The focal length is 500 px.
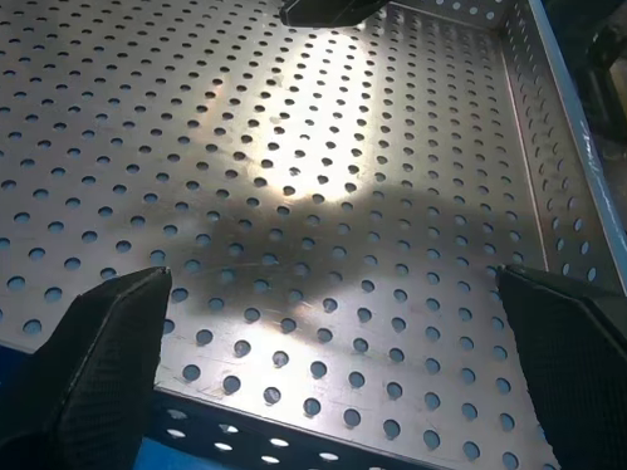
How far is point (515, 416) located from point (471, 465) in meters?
0.031

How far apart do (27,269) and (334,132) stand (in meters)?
0.183

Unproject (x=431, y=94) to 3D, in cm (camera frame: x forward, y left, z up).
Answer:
(34.3, -8.1, 9.6)

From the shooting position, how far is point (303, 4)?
6.02 inches

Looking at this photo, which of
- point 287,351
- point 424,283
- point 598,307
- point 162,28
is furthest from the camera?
point 162,28

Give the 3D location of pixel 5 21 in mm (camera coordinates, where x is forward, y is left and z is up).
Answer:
(290, 192, 133)

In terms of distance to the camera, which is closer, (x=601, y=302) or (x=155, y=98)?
(x=601, y=302)

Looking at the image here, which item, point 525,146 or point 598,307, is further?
point 525,146

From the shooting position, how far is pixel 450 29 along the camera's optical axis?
420mm

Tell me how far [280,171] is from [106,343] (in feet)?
0.650

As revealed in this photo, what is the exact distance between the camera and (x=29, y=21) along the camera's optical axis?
0.295 meters

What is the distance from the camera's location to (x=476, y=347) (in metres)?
0.214

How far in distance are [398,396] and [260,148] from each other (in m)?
0.147

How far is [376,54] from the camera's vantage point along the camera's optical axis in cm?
36.2

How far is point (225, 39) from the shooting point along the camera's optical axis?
1.081ft

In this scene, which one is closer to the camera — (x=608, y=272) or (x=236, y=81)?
(x=608, y=272)

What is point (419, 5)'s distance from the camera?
427mm

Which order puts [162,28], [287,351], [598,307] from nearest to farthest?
1. [598,307]
2. [287,351]
3. [162,28]

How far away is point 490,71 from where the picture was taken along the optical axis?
0.386 meters

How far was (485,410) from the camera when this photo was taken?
0.196m

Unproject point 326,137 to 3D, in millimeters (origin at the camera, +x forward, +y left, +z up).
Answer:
(286, -7, 56)

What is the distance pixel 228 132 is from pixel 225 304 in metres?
0.111

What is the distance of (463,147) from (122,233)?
0.209m
